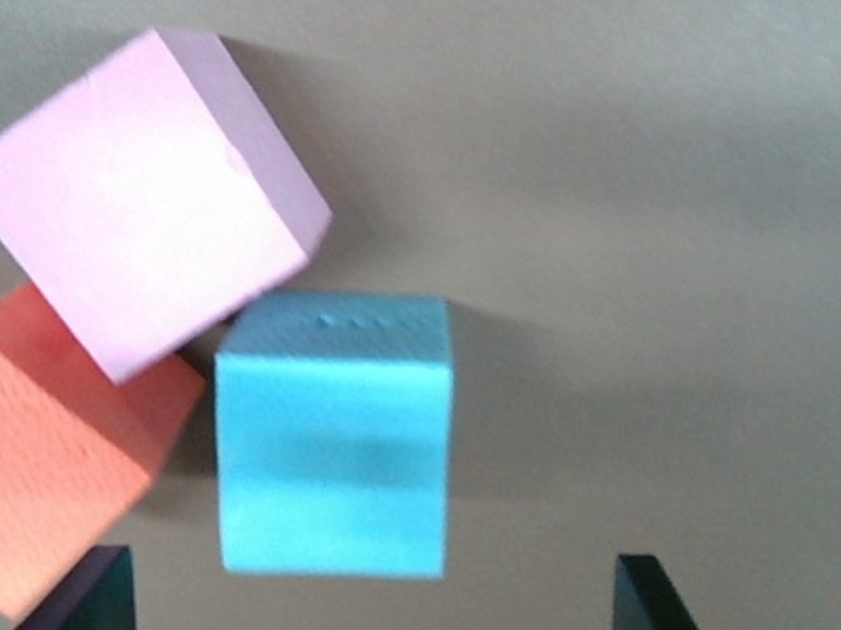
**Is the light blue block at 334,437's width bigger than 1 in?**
Yes

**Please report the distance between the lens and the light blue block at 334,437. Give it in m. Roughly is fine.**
0.21 m

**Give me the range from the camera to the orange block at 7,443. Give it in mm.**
205 mm

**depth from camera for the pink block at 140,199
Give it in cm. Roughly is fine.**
19 cm

